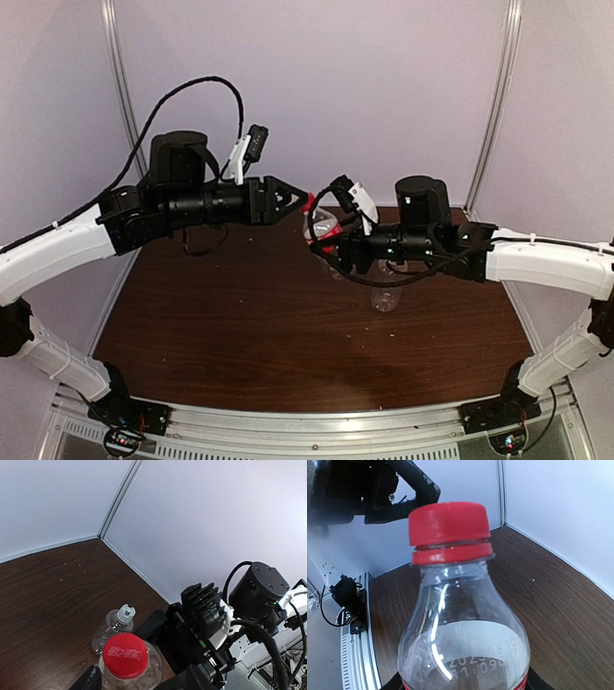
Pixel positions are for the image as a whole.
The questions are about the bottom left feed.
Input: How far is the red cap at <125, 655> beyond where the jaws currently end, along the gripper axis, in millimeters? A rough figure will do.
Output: 14mm
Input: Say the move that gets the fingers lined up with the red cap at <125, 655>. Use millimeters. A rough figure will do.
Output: 11mm left, 1mm up
